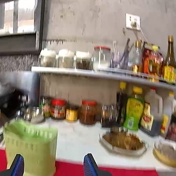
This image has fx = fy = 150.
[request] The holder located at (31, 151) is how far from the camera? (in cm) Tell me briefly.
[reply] 32.0 cm.
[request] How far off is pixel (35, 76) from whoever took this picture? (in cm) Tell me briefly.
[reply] Roughly 84.9 cm.
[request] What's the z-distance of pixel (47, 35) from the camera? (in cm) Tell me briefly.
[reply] Roughly 82.2 cm.
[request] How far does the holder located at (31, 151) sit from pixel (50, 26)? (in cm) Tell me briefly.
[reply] 71.9 cm or so.
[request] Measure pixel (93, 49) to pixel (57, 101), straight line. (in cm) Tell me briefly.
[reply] Just about 36.0 cm.
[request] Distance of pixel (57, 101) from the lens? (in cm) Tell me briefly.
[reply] 81.5 cm from the camera.
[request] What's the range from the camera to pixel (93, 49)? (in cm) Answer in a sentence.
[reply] I'd say 83.2 cm.
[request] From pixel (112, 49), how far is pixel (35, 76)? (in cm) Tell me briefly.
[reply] Close to 46.0 cm.
